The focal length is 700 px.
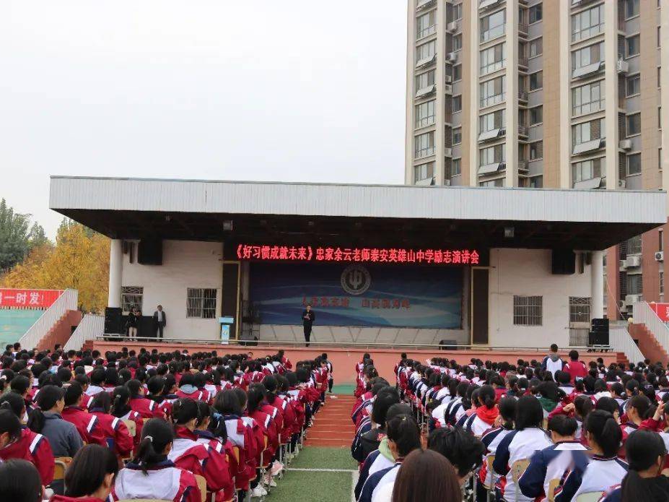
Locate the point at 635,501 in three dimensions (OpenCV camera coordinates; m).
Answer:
(1.35, 1.12, 3.08)

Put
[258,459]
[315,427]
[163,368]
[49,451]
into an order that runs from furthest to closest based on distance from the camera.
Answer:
[315,427]
[163,368]
[258,459]
[49,451]

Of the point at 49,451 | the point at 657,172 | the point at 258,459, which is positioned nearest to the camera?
the point at 49,451

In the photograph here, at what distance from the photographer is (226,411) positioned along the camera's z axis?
609 centimetres

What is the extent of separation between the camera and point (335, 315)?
2257 centimetres

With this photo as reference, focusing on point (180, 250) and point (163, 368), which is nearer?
point (163, 368)

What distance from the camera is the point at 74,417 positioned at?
557 centimetres

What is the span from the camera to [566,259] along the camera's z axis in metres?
21.6

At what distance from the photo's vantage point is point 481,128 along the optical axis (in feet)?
148

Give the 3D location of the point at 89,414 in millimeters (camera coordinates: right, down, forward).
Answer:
(-1968, 1313, 5662)

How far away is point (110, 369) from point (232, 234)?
13.8m

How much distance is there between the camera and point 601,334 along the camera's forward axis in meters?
19.5

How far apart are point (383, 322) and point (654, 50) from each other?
24498 mm

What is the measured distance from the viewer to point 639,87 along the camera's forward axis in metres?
37.2

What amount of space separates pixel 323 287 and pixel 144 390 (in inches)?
581

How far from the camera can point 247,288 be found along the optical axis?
22499 millimetres

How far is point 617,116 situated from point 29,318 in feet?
102

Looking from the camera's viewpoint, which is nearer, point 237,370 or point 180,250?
point 237,370

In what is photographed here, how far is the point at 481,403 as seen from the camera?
660cm

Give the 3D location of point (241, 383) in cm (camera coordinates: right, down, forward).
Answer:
(-130, 185, 980)

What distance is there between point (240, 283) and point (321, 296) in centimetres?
267

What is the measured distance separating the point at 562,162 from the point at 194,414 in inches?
1519

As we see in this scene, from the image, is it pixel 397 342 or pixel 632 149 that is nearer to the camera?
pixel 397 342
